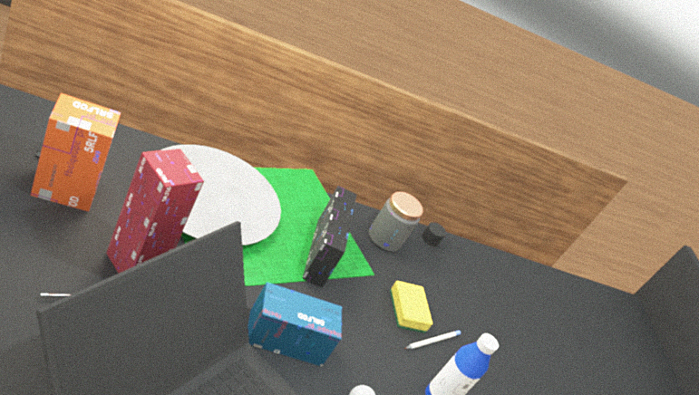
whether the jar seen at (395,221) is farther from the viewer than the spot at (66,109)
True or false? Answer: True
Distance from the sponge seen at (411,307) to the jar seen at (395,221) (feet)? Answer: Around 0.6 ft
distance camera the sponge seen at (411,307)
I need it in feet. Answer: Around 4.3 ft
Say how far the box seen at (330,236) is from the spot at (66,109). I need it in feet. Answer: Around 1.5 ft
If I'm looking through this camera, how far away is the box seen at (330,236) (feet)? Answer: Around 4.0 ft
dist the spot at (523,381) to the spot at (378,262) (feet)? Answer: Around 1.2 ft
dist the spot at (673,329) to the spot at (73,167) (feet)? Answer: Around 4.3 ft
How far off is the spot at (268,187) from whoever took this picture (feet)? Answer: Around 4.5 ft
